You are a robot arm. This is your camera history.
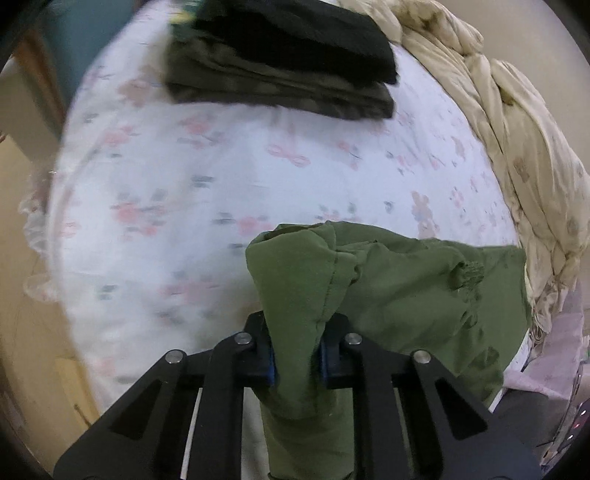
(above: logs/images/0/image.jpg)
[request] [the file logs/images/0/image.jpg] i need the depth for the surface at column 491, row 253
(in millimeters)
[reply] 256 millimetres
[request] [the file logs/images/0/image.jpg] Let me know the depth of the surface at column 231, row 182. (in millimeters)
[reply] 203 millimetres
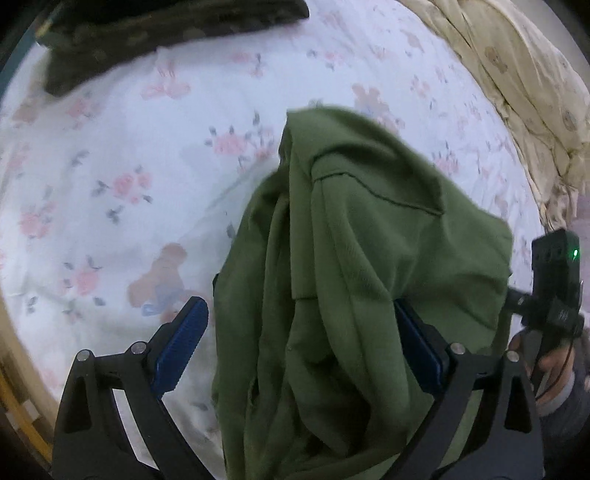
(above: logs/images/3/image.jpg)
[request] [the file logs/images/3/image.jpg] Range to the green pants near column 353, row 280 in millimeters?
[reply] 80 millimetres
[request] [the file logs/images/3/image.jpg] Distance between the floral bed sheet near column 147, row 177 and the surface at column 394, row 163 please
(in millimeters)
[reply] 159 millimetres
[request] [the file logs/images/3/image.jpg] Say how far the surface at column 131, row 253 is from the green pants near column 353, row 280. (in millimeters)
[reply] 139 millimetres
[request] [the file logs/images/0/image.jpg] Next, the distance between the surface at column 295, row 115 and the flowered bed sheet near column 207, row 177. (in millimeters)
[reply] 142 millimetres
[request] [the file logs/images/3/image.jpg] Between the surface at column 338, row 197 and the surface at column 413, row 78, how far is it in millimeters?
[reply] 296 millimetres
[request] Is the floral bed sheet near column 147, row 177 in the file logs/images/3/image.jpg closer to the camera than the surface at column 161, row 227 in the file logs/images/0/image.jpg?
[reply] yes
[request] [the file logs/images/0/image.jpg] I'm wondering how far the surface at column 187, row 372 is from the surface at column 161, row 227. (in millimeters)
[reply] 141 millimetres
